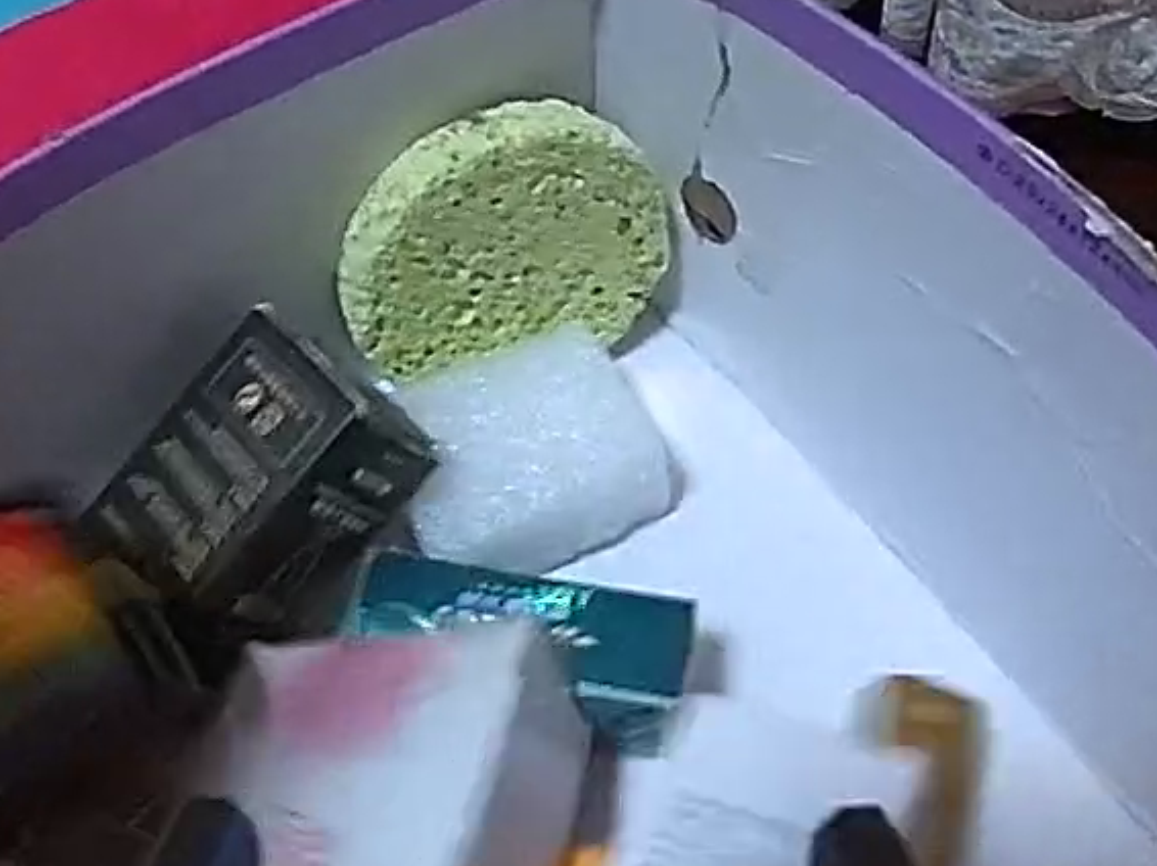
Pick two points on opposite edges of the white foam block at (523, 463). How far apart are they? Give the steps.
True size ≈ 5.9 cm
Edge pixels: (415, 500), (655, 418)
Apparent size = √((655 - 415)² + (500 - 418)²) = 254 px
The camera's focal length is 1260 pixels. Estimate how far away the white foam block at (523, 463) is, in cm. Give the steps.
Depth = focal length · true size / apparent size = 1260 · 5.9 / 254 = 29.3 cm
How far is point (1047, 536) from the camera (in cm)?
24.2
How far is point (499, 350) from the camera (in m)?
0.296
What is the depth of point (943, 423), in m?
0.256
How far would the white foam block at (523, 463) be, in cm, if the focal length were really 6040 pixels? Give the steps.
Depth = focal length · true size / apparent size = 6040 · 5.9 / 254 = 140.3 cm
